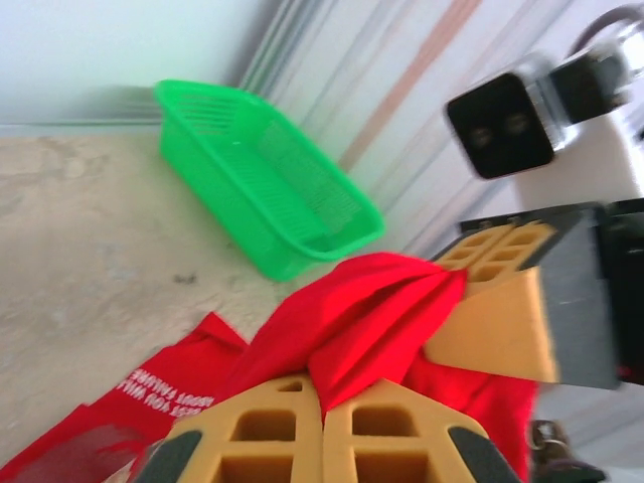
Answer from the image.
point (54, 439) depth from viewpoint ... 11.3 inches.
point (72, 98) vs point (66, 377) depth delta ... 11.2 inches.
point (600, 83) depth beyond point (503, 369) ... 0.9 inches.
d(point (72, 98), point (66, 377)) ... 18.6 inches.
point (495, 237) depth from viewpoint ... 6.0 inches.
